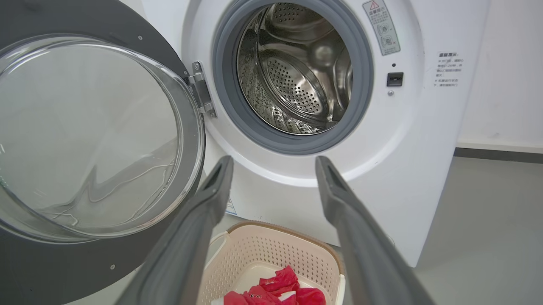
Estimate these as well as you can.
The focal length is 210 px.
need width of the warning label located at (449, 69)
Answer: 33 millimeters
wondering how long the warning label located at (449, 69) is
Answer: 47 millimeters
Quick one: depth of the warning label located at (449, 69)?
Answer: 280 millimeters
